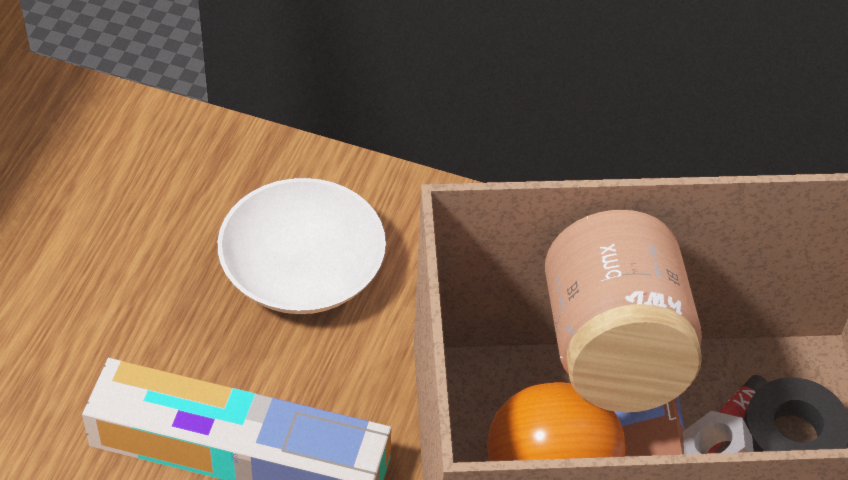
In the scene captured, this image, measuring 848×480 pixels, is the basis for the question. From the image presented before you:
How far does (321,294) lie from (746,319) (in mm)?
291

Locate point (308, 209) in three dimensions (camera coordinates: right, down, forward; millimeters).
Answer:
(-82, -22, 1234)

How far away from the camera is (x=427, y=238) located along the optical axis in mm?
1023

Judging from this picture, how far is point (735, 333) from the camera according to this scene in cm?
118.6

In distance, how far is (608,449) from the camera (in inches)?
40.37

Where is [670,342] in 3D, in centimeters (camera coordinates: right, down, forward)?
(14.2, 5.9, 99.9)

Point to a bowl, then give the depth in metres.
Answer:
(301, 245), 1.227 metres

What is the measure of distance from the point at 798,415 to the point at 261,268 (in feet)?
1.243

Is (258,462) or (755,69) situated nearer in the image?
(258,462)

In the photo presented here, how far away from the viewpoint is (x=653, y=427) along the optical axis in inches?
42.81

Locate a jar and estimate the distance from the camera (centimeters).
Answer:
(623, 311), 99.2 centimeters

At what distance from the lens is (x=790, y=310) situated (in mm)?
1168

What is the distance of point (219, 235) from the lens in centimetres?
119.4

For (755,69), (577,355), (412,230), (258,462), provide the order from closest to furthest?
(577,355) → (258,462) → (412,230) → (755,69)

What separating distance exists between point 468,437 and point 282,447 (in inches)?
5.05

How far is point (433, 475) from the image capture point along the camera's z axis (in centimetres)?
101.1

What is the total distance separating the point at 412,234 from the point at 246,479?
0.233m

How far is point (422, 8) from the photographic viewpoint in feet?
5.401

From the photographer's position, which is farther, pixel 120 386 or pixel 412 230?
pixel 412 230
